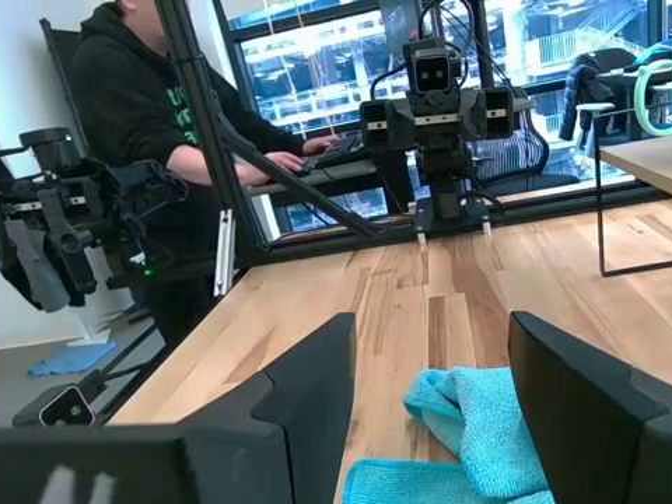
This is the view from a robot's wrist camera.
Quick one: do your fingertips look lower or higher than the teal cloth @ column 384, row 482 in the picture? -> Higher
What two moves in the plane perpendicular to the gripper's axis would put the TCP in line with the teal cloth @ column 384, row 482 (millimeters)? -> Left by 17mm; down by 174mm
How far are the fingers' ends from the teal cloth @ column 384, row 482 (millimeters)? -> Around 209mm
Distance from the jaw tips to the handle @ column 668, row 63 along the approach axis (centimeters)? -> Around 29cm
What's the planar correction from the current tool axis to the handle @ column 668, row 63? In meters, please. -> Right by 0.20m; up by 0.07m
